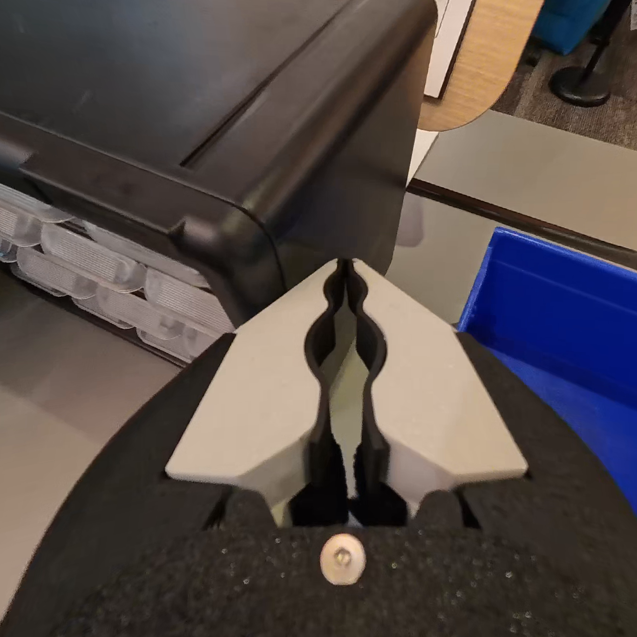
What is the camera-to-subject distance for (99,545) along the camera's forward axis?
6.0 centimetres

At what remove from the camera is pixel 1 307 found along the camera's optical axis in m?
0.347

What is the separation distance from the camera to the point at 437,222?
0.363 metres

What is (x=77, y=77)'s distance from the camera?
0.128 meters

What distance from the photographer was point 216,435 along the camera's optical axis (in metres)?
0.073

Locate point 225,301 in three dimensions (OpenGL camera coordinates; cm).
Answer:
(-2.7, 0.6, -11.8)

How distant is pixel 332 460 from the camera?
0.267 m

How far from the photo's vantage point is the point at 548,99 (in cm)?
142.3

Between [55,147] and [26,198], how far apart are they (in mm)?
57

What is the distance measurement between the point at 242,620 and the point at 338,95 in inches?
5.22

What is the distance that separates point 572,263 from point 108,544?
0.256m

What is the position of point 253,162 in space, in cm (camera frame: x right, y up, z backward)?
(-1.7, 4.5, -10.6)

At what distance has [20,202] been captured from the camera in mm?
161

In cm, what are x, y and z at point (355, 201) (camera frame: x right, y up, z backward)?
(1.7, 5.0, -15.5)

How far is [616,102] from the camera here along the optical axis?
1.393 metres

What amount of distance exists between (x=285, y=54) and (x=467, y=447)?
13.9 centimetres
